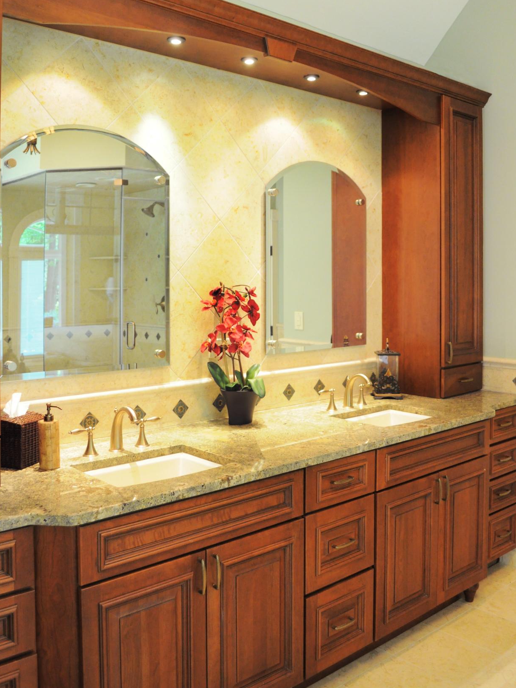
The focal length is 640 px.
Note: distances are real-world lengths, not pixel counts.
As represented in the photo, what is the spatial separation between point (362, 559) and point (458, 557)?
26.4 inches

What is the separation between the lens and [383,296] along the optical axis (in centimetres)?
342

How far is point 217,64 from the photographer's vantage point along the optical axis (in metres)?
2.57

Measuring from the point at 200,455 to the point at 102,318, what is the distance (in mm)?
611

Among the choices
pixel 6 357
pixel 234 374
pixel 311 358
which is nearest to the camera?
pixel 6 357

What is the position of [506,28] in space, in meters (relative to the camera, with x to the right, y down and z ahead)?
(1.25, -1.59, 3.24)

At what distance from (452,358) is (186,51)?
1.89 metres

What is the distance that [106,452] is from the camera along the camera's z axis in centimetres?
218

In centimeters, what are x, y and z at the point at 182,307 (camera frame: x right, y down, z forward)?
(-30, -15, 257)

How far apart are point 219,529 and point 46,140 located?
1.40 metres

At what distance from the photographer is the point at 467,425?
110 inches

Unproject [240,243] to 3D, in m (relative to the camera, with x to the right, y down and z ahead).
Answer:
(-0.07, -0.43, 2.76)

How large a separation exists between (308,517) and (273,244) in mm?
1246

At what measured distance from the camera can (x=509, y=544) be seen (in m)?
3.24

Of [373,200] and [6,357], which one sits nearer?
[6,357]

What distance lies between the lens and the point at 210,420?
2668mm

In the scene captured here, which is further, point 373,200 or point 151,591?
point 373,200

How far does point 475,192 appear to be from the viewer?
11.0 ft

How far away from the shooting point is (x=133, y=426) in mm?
2443

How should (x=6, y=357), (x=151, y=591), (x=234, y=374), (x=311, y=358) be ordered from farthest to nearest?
(x=311, y=358), (x=234, y=374), (x=6, y=357), (x=151, y=591)

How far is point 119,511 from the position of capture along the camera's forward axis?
5.42 ft

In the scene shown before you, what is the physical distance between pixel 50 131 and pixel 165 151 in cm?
46
